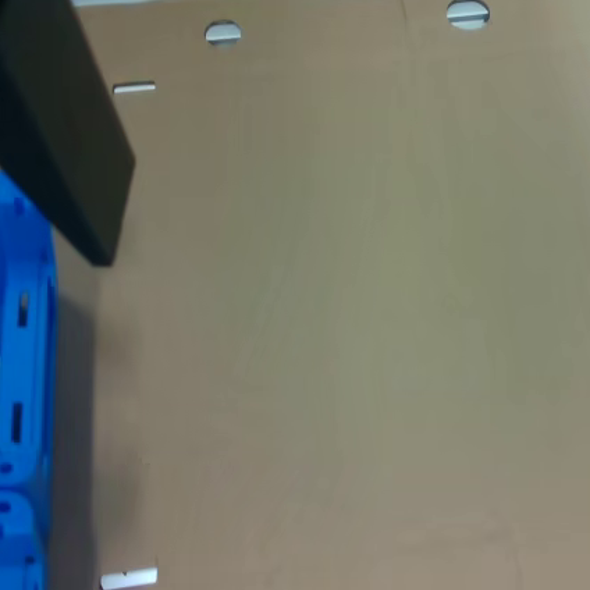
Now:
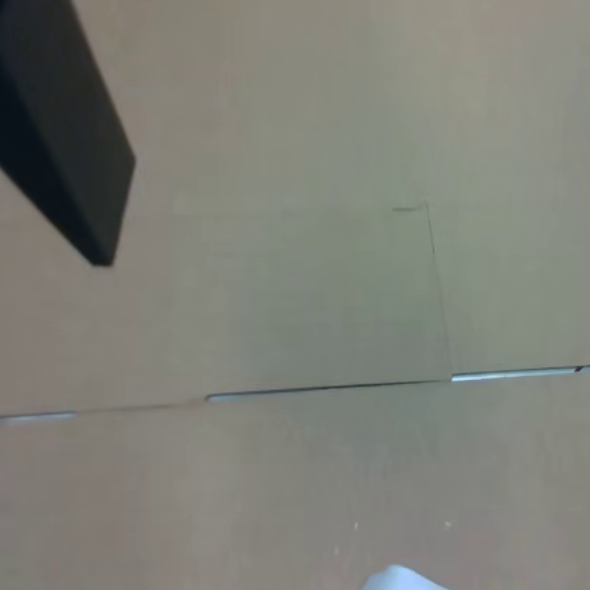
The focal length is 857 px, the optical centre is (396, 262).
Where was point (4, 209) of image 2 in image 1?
[193, 565]
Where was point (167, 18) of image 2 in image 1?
[290, 360]
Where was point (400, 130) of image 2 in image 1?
[482, 456]
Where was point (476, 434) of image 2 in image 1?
out of view
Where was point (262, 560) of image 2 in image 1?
out of view
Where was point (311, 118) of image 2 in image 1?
[411, 451]
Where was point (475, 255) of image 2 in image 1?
[551, 577]
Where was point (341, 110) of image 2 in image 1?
[434, 440]
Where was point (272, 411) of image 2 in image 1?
out of view
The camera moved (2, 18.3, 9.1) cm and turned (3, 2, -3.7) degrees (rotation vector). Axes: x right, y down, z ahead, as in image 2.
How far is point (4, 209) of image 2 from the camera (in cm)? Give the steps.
In image 1: (193, 565)
Lens distortion: small
Corrected for the turn = (193, 565) rotated by (-3, -2, 3.7) degrees = (135, 604)
Shift in y = 604 − 209 = 395 px
Pixels from centre = 604 − 262 = 342 px
Depth = (focal length × move down − pixels from centre × move ahead) ÷ shift = (857 × 18.3 − 342 × 9.1) ÷ 395 = (15683.1 − 3112.2) ÷ 395 = 12570.9 ÷ 395 = 31.8 cm
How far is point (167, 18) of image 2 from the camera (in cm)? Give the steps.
In image 1: (290, 360)
Lens distortion: small
Corrected for the turn = (290, 360) rotated by (-3, -2, 3.7) degrees = (251, 398)
Shift in y = 398 − 18 = 380 px
Pixels from centre = 398 − 262 = 136 px
Depth = (focal length × move down − pixels from centre × move ahead) ÷ shift = (857 × 18.3 − 136 × 9.1) ÷ 380 = (15683.1 − 1237.6) ÷ 380 = 14445.5 ÷ 380 = 38.0 cm
